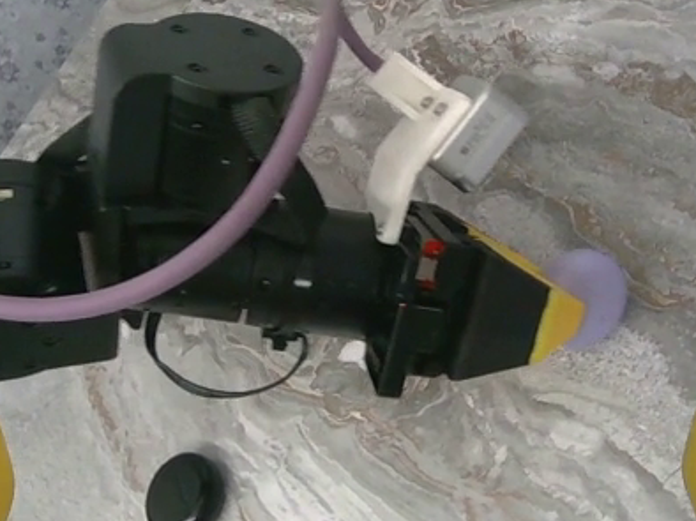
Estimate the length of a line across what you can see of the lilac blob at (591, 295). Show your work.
Actual span ≈ 4.4 cm
Edges: (578, 249), (603, 337)
Span in pixels = √((603 - 578)² + (337 - 249)²) = 91 px
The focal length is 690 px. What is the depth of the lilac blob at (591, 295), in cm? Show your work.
Depth = focal length · actual span / span in pixels = 690 · 4.4 / 91 = 33.4 cm
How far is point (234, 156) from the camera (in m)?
0.241
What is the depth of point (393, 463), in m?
0.365
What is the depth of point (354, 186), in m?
0.483
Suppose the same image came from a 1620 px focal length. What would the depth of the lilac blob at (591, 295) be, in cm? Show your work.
Depth = focal length · actual span / span in pixels = 1620 · 4.4 / 91 = 78.3 cm
